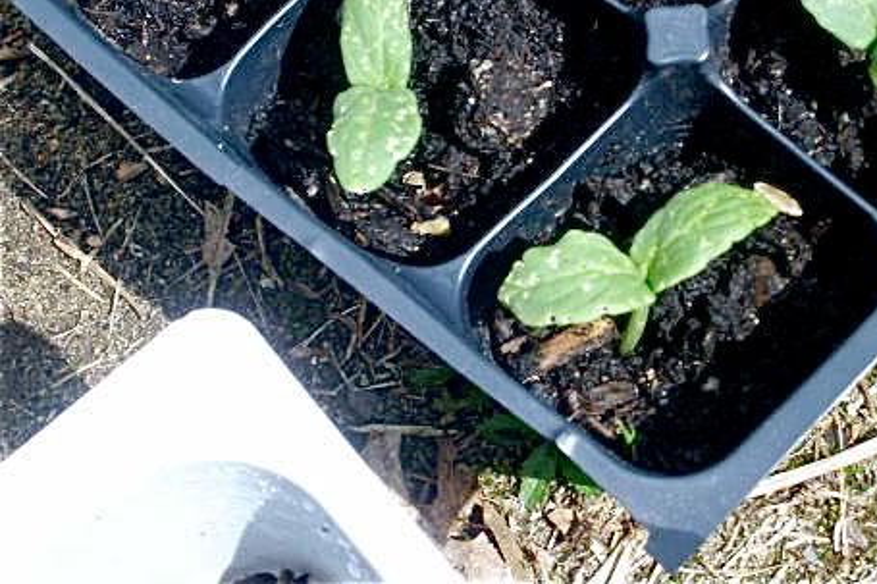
Comparing how far the young plant pair of leaves at <637, 272> and the twig on soil at <114, 124> are from the camera, the farther is the twig on soil.
The depth of point <66, 459> is 346 millimetres.
In this image, the depth of the speckled green leaf at <573, 282> is roughly 366 millimetres.
The distance between the lens and point <625, 53> is 400 millimetres.
